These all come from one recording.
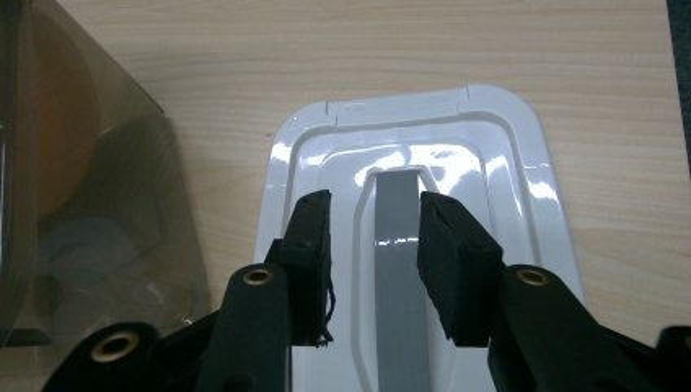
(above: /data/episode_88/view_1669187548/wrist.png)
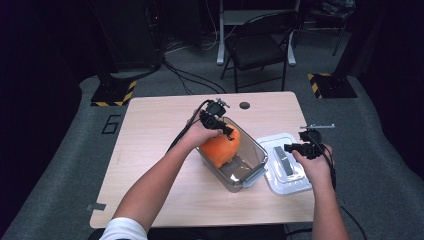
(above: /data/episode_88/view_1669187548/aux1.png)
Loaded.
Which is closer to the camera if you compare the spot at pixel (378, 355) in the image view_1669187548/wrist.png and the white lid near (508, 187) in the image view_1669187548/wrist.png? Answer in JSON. {"answer": "spot at pixel (378, 355) in the image view_1669187548/wrist.png"}
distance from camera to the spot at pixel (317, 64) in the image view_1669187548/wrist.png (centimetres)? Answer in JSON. {"answer_cm": 27.1}
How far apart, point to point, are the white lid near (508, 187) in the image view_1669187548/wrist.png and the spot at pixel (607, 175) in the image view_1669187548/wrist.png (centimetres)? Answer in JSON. {"answer_cm": 5.4}
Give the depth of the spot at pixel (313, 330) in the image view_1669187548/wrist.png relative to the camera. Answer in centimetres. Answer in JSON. {"answer_cm": 7.8}
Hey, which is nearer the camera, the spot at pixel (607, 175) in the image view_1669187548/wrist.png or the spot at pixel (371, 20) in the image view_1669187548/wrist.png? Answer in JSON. {"answer": "spot at pixel (607, 175) in the image view_1669187548/wrist.png"}
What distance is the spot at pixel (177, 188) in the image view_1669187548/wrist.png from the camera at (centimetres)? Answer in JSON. {"answer_cm": 24.9}
